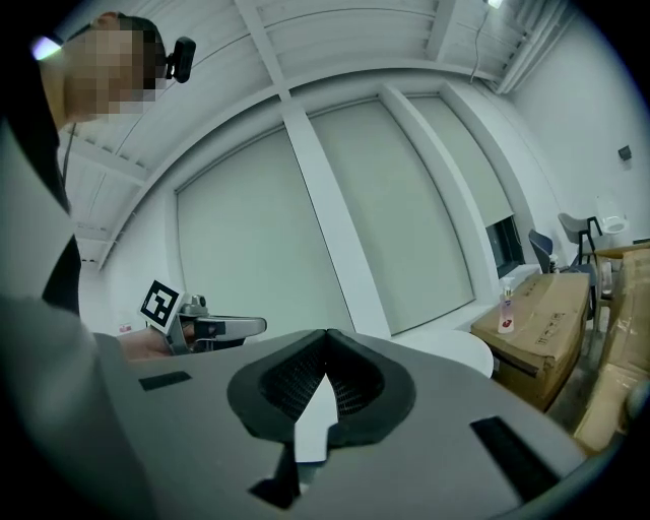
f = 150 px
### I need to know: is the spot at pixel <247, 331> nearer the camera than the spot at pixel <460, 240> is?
Yes

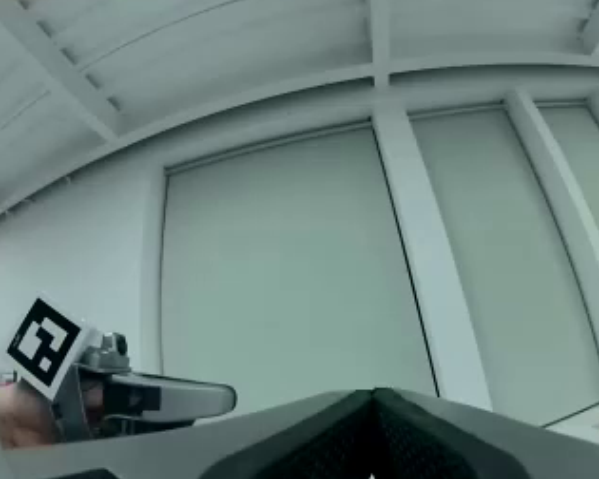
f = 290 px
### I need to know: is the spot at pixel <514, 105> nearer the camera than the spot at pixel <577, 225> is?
No

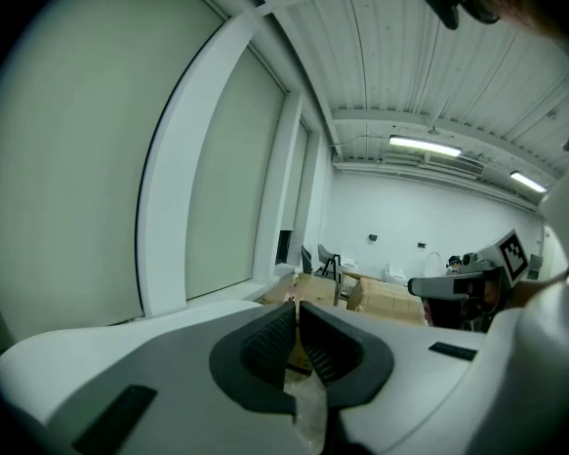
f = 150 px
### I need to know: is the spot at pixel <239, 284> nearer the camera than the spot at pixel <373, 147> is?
Yes

